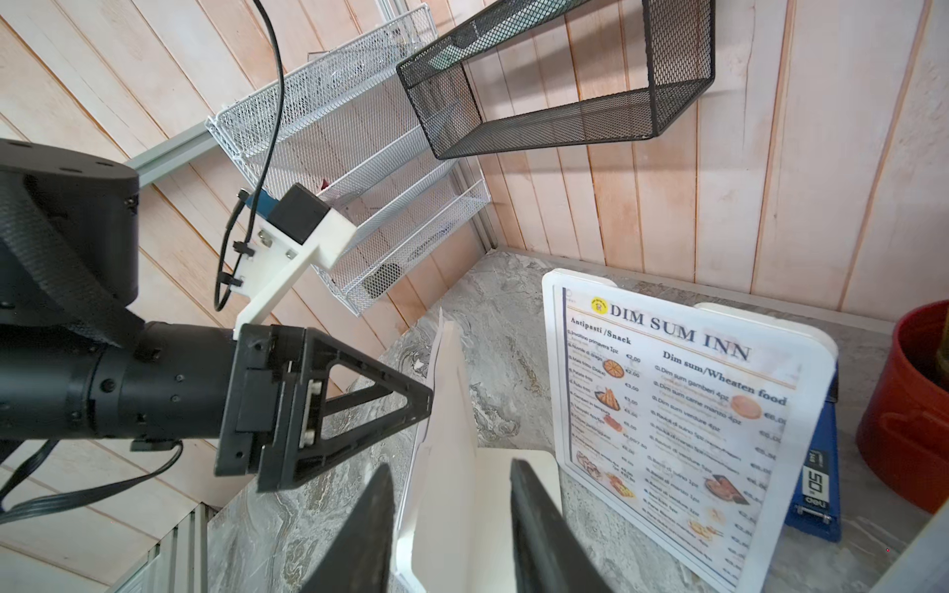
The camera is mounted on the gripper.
Looking at the image, how far left or right of the fingertips is the DIM SUM INN menu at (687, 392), in cm?
14.9 right
Compute the distance along the gripper's forward axis from the finger tips to the DIM SUM INN menu. Give it in cm.
10.3
